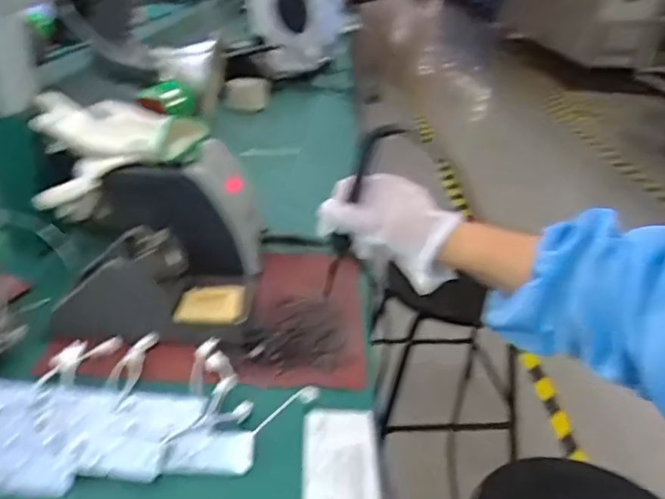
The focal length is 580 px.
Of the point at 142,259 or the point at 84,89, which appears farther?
the point at 84,89

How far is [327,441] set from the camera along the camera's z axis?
1.423 ft

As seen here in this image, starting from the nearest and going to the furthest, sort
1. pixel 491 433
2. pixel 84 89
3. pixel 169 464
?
pixel 169 464 → pixel 84 89 → pixel 491 433

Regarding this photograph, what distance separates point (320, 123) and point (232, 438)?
45.55 inches

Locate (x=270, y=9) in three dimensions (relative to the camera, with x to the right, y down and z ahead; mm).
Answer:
(-157, -608, 1468)

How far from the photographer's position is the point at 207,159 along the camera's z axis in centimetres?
60.0

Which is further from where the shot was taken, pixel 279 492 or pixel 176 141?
pixel 176 141

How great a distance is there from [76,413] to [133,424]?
1.71 inches

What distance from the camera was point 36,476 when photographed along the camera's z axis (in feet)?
1.25

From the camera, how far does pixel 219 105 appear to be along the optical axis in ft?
3.95

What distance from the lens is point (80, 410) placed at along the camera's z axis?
0.43 m

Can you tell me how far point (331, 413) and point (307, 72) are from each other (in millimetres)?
1222

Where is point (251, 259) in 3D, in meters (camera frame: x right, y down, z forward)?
(-0.087, 0.011, 0.623)

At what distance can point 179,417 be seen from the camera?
424 millimetres

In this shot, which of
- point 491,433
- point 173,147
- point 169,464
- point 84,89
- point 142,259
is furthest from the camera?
point 491,433

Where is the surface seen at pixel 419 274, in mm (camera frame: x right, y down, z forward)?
(75, 21, 498)

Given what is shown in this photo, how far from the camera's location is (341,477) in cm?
40.0

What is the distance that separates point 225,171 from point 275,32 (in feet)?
3.42

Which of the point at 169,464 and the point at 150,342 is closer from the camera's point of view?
the point at 169,464

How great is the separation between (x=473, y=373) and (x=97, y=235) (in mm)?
996

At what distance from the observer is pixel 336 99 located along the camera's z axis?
4.835 ft

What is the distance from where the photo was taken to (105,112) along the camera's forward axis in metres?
0.62

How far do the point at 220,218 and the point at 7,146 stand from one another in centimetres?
23.2
